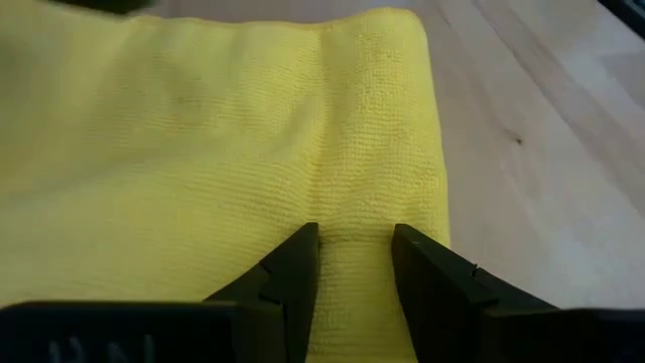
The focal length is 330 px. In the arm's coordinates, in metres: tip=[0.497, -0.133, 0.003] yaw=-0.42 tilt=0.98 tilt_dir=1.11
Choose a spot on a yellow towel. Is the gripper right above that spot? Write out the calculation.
Yellow towel: pixel (354, 216)
Going straight down, the gripper lands at: (355, 241)
Offset right in the picture ≈ -0.001 m
Offset up in the picture ≈ 0.007 m
Picture right, in the arm's axes = (cos(yaw), sin(yaw)) = (cos(-0.42), sin(-0.42)) = (0.913, -0.408)
Picture up, in the arm's axes = (-sin(yaw), cos(yaw)) = (0.408, 0.913)
Move = offset right * picture right + offset up * picture up = -0.001 * (0.913, -0.408) + 0.007 * (0.408, 0.913) = (0.002, 0.007) m
Target = tip + move = (0.497, -0.133) + (0.002, 0.007) = (0.499, -0.126) m
Distance to move = sqrt(0.002^2 + 0.007^2) = 0.007 m
Lined up (within 0.02 m)? 0.007 < 0.02, so yes
